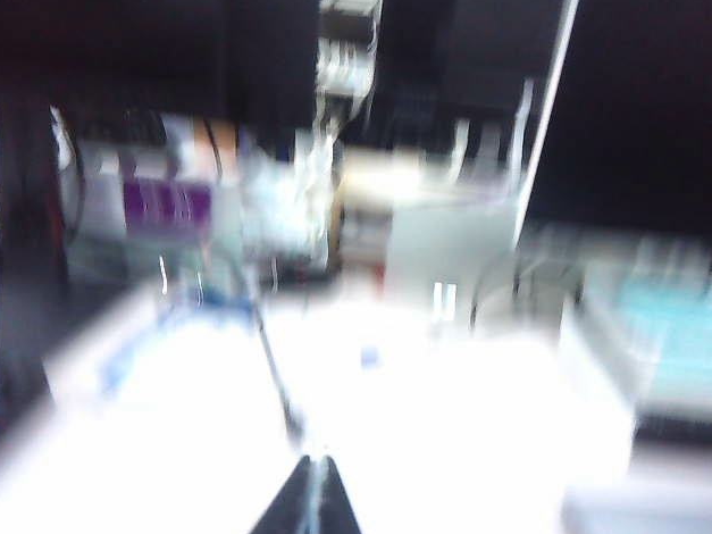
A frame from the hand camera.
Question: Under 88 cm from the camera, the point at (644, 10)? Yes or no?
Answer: yes

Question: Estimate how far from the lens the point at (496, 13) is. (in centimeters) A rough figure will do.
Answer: About 72 cm.

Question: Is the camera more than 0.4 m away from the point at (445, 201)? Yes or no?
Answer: yes

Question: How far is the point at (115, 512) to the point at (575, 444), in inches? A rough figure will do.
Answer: About 15 in, straight-line.

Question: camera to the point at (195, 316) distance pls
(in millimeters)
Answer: About 581 mm from the camera.

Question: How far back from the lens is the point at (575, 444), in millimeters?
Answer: It's roughly 475 mm from the lens.

